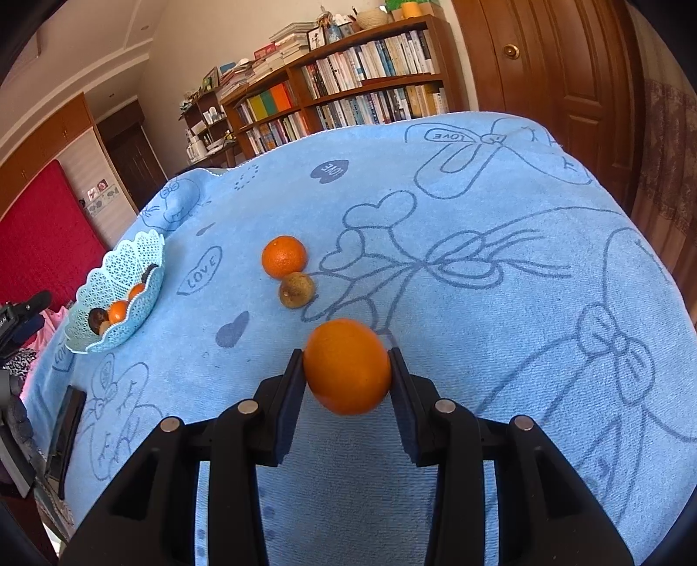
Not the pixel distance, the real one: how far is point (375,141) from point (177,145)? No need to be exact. Around 420 centimetres
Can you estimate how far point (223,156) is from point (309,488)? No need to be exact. Around 220 centimetres
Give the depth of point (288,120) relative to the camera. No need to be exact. Around 145 centimetres
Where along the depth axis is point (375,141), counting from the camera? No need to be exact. Around 41 centimetres
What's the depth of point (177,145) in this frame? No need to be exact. Around 307 centimetres
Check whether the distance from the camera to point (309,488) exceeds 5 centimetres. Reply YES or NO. YES
